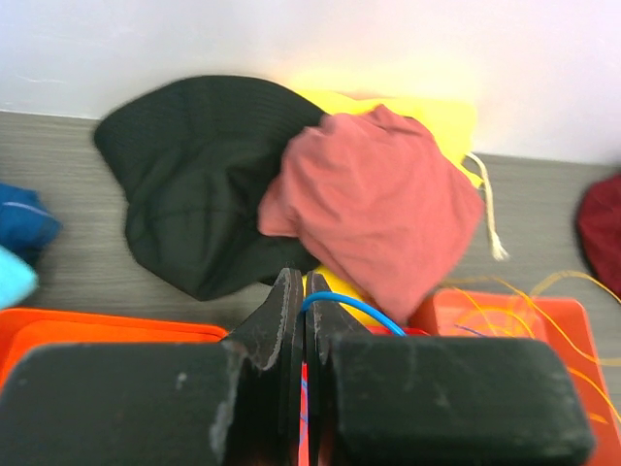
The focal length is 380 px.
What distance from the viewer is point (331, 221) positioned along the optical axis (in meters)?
0.294

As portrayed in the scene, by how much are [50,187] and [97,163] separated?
0.049 metres

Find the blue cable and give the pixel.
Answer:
(357,303)

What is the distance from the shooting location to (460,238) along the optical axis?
0.392 m

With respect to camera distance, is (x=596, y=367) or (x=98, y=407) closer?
(x=98, y=407)

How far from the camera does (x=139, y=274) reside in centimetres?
36.4

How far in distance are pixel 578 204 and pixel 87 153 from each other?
2.127ft

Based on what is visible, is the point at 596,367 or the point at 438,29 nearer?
the point at 438,29

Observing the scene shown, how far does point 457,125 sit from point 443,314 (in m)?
0.209

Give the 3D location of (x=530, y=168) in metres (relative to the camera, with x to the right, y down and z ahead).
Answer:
(0.323, -0.098, 0.557)

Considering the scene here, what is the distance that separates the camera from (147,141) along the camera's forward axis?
34.9 centimetres

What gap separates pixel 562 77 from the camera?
16.16 inches

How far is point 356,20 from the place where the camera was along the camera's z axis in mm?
329

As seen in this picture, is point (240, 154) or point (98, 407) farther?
point (240, 154)

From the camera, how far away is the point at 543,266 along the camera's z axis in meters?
0.493

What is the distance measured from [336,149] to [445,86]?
208mm

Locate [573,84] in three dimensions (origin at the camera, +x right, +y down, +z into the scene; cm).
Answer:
(29.5, -16.9, 42.3)

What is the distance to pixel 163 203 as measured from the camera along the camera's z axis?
12.58 inches
